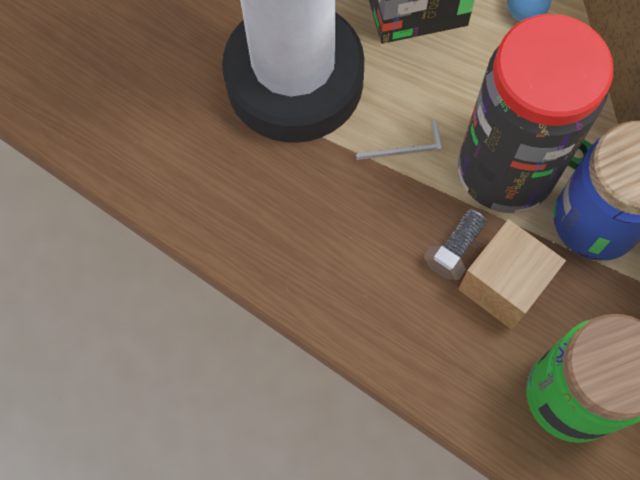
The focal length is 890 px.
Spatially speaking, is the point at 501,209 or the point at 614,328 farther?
the point at 501,209

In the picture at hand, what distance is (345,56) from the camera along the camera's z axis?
25.06 inches

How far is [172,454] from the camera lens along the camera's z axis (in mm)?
1232

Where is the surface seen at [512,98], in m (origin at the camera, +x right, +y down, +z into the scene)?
(0.107, -0.079, 0.497)

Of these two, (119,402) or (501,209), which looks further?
(119,402)

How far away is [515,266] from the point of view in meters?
0.574

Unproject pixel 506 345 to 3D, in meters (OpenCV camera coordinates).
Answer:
(0.126, 0.071, 0.603)

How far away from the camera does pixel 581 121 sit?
1.668 feet

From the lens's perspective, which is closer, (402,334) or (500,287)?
(500,287)

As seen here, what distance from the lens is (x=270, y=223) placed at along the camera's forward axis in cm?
63.4

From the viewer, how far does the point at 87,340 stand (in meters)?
1.286

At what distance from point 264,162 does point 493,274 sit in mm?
187

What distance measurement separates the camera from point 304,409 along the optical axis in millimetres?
1250

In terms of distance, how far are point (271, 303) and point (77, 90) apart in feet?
0.731

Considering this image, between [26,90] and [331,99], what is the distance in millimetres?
234

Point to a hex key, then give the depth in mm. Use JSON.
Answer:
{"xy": [408, 149], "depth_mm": 646}

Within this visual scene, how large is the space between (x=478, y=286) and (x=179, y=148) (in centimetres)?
23.9

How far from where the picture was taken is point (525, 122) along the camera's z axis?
50.8cm
